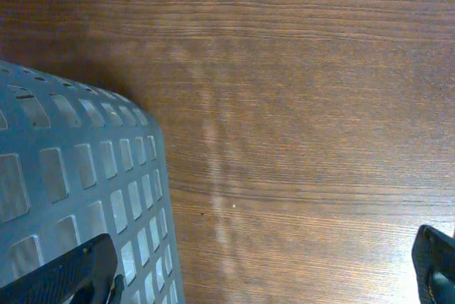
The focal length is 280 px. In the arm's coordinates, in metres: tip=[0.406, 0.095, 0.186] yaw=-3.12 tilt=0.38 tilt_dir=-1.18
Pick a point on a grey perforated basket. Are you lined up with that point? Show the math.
Grey perforated basket: pixel (74, 170)
Spot straight below the gripper: (284, 162)
Error right in the image ≈ -0.107 m
Error up in the image ≈ 0.015 m (measured parallel to the ground, though from here the point appears below the landing spot)
Image right, in the arm's axes = (cos(yaw), sin(yaw)) = (cos(-3.12), sin(-3.12)) = (-1.000, -0.022)
Image up, in the arm's axes = (-sin(yaw), cos(yaw)) = (0.022, -1.000)
Move = error right × image right + error up × image up = -0.107 × (-1.000, -0.022) + 0.015 × (0.022, -1.000) = (0.107, -0.013) m
New position = tip + move = (0.406, 0.095) + (0.107, -0.013) = (0.513, 0.082) m
Length of the move = √(0.107² + (-0.013)²) = 0.108 m
Lined up (within 0.02 m)? 0.108 ≥ 0.02, so no
